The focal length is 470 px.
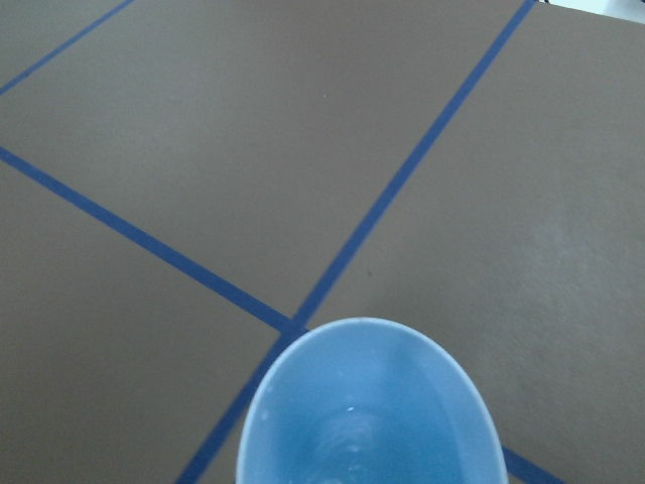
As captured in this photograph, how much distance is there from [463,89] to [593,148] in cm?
11.0

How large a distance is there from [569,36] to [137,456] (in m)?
0.46

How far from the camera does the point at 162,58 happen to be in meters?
0.46

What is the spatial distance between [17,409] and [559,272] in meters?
0.33

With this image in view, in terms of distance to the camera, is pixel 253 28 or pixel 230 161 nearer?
pixel 230 161

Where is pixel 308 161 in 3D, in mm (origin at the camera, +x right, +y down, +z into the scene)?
(-11, -60, 358)

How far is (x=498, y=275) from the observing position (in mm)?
287

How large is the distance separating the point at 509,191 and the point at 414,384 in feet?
0.62

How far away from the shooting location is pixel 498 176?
0.33m

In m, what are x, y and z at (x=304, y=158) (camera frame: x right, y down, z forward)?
(-0.014, -0.063, 0.360)

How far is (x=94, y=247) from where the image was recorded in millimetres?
334

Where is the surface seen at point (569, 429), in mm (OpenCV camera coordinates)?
(125, 95, 234)

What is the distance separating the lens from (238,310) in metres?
0.29

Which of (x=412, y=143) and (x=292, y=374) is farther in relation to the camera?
(x=412, y=143)

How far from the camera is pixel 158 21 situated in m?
0.50

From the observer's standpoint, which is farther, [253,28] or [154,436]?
[253,28]

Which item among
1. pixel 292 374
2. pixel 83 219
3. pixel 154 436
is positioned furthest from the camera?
pixel 83 219

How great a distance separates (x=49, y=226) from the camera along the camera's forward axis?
350mm

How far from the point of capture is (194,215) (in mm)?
341

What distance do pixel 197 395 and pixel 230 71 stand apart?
0.30 metres

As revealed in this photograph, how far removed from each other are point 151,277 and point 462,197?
22.0 centimetres

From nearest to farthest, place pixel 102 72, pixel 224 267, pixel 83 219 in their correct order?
pixel 224 267 < pixel 83 219 < pixel 102 72

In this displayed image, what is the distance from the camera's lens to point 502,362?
0.842 ft
